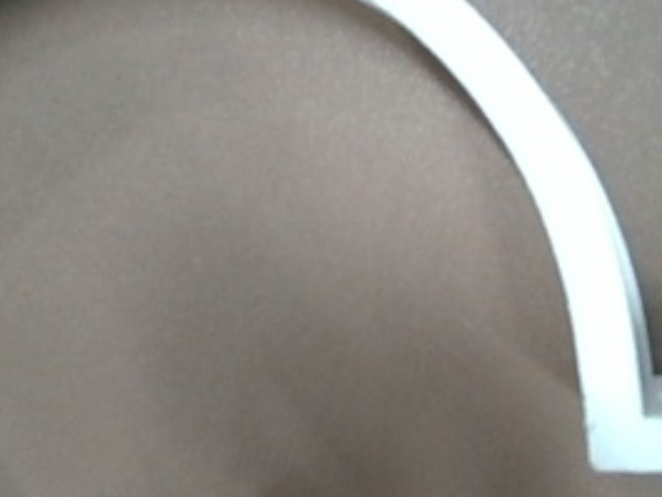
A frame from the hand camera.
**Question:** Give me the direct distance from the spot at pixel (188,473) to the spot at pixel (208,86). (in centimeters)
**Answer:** I'd say 6.7 cm.

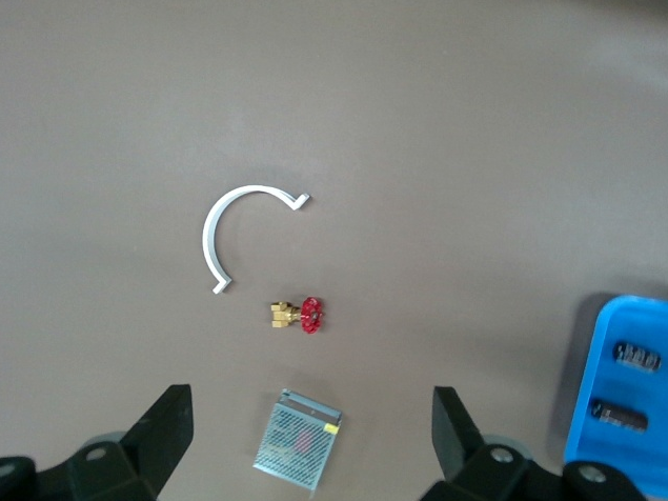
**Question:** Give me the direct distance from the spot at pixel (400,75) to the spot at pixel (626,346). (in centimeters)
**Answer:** I'd say 47.9 cm.

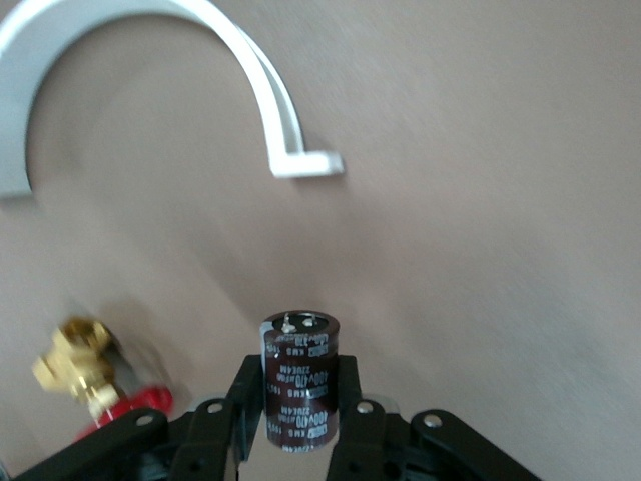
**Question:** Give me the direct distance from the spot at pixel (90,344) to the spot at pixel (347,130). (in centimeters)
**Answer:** I'd say 17.5 cm.

